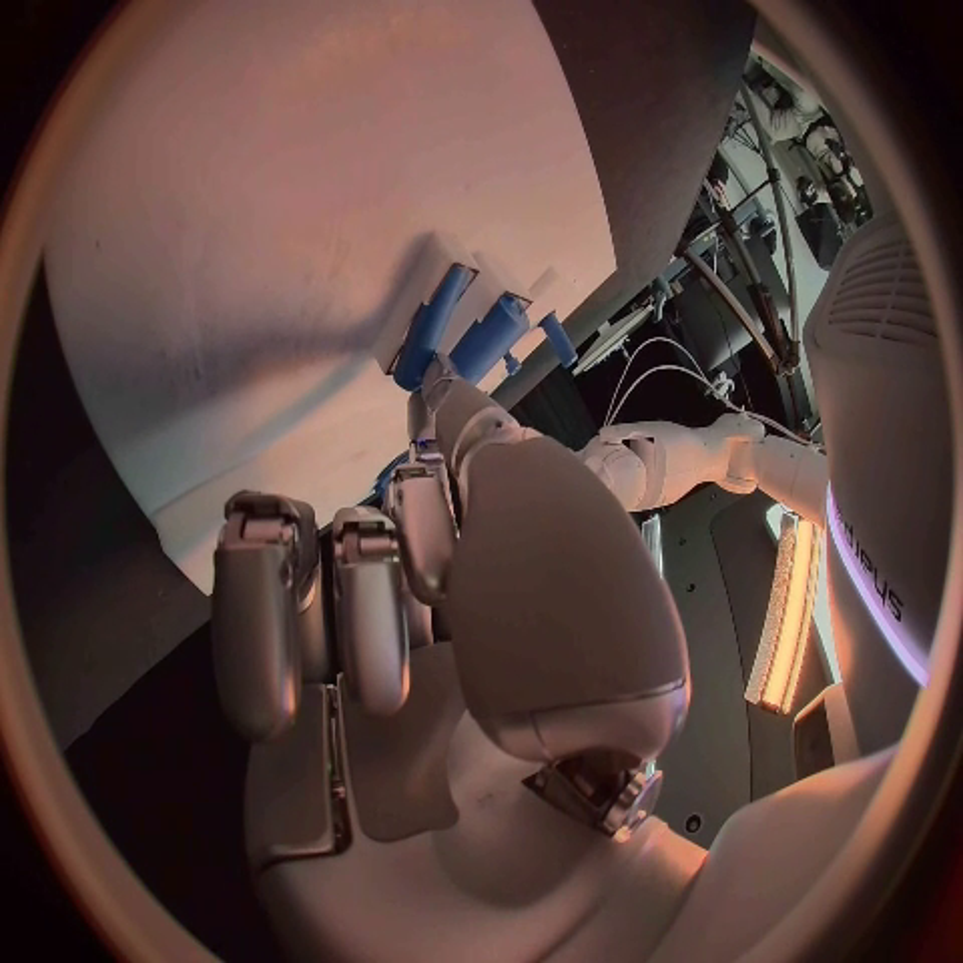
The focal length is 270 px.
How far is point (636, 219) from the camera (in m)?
0.176
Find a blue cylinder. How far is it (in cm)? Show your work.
Pixel: (490, 340)
Endpoints: (476, 324), (505, 352)
Span in the image = sqrt((505 - 476)^2 + (352 - 324)^2) = 40 px
Real span ≈ 1.9 cm
Distance from the camera = focal length * real span / span in the image = 270 * 1.9 / 40 = 12.8 cm
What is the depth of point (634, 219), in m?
0.175
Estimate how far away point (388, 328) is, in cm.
11.1
